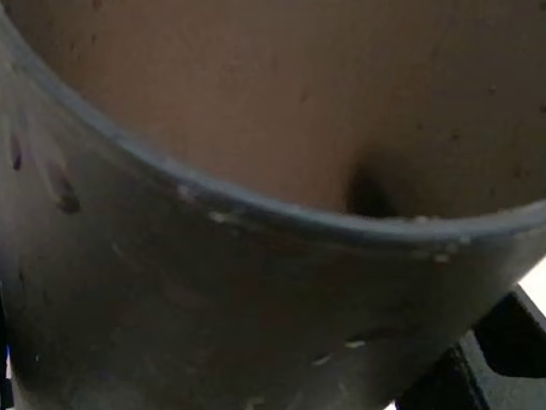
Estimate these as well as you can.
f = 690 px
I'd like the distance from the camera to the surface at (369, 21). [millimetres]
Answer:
134
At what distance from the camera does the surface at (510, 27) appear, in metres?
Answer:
0.115
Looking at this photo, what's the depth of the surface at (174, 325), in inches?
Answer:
3.0
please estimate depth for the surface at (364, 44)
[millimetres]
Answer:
137
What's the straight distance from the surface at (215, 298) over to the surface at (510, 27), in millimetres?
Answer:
71
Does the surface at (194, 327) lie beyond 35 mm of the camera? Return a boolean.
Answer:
true
